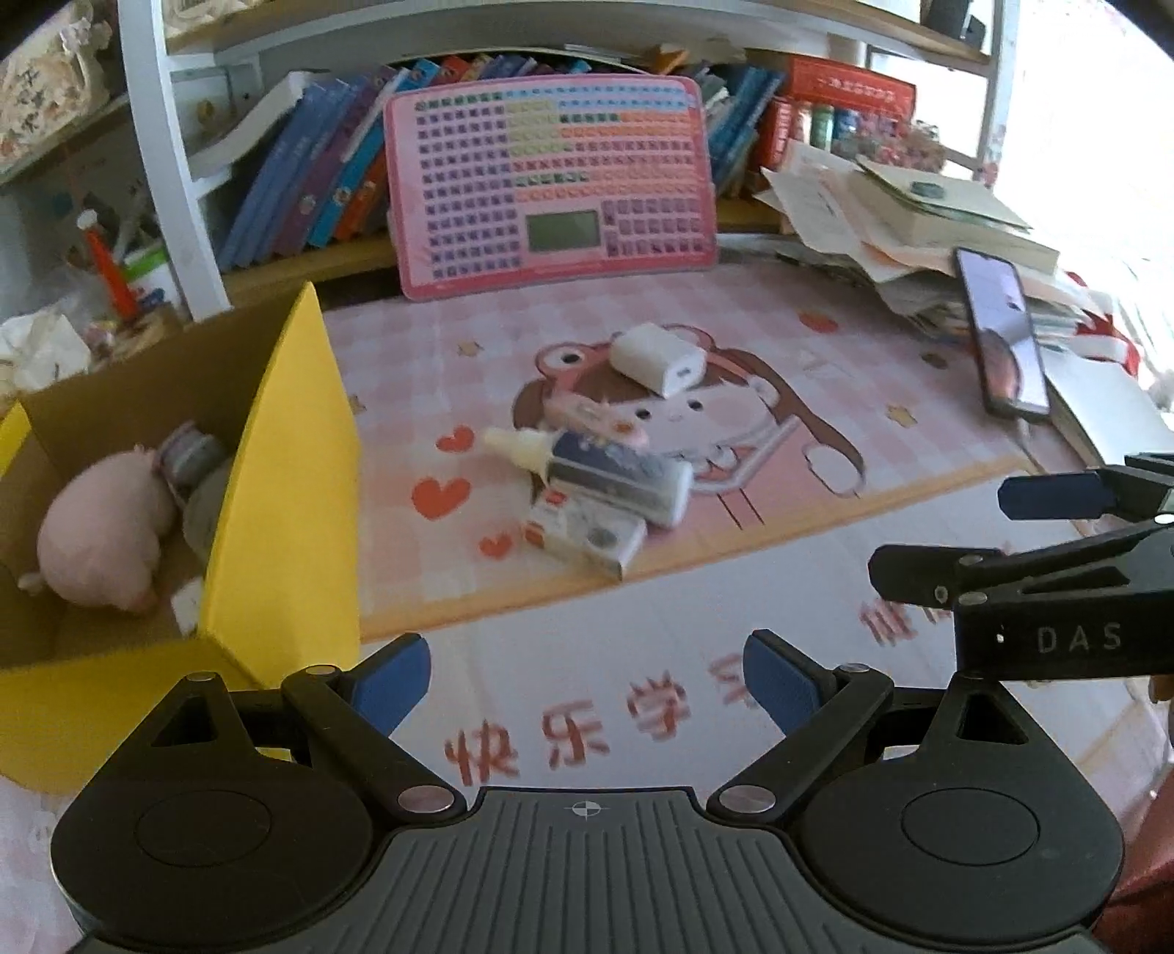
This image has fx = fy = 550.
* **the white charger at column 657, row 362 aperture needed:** 6cm
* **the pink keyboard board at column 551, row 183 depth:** 46cm
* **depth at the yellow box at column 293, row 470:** 19cm
